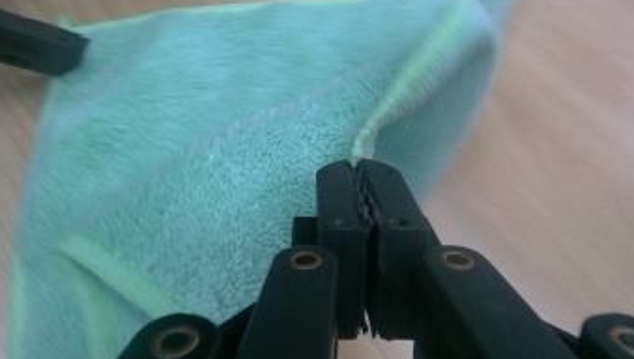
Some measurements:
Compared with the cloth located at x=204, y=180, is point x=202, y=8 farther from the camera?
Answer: Yes.
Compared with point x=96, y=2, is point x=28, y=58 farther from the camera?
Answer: No.
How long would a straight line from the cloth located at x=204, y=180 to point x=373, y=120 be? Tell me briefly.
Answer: About 74 mm apart.
